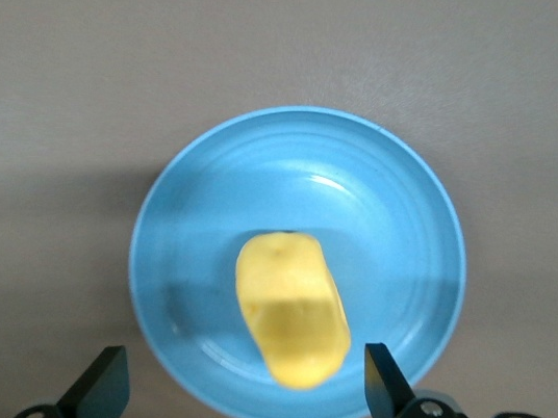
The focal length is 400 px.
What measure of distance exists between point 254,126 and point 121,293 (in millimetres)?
142

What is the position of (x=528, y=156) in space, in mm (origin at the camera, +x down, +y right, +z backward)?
(-32, 154, -248)

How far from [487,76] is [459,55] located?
21 mm

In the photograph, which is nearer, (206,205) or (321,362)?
(321,362)

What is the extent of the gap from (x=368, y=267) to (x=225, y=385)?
0.392 ft

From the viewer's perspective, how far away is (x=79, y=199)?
25.7cm

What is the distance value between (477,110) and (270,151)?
12.9cm

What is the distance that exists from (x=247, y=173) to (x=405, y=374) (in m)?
0.159

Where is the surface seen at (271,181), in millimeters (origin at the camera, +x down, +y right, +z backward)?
(-17, -5, -249)

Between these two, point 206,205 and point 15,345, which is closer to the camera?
point 206,205

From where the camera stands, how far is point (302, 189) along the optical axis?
250mm

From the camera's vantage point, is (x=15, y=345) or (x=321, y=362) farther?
(x=15, y=345)

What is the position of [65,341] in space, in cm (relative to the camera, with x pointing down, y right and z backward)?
(9.1, -14.6, -27.1)

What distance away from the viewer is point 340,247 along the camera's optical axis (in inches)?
10.01

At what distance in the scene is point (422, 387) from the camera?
0.272 m

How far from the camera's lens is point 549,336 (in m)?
0.265

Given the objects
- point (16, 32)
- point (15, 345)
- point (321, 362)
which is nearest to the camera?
point (321, 362)

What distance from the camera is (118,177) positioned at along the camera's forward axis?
0.255 metres

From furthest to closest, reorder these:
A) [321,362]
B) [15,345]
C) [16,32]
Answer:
[15,345] → [16,32] → [321,362]

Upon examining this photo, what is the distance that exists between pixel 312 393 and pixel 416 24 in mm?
239

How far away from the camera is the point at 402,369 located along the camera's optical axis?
0.252m

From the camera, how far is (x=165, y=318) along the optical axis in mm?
255

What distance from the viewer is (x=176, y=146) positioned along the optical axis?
25.2 cm
